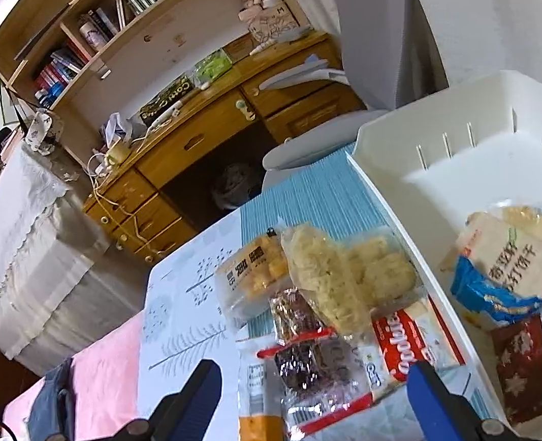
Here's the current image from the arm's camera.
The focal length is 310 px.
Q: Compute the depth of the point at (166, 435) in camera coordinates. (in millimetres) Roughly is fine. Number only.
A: 65
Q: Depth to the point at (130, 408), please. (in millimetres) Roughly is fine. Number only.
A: 531
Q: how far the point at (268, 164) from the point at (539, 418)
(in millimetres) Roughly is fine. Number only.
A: 482
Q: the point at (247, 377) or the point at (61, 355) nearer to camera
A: point at (247, 377)
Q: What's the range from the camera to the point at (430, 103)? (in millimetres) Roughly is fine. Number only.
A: 294
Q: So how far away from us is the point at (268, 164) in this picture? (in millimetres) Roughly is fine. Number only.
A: 506
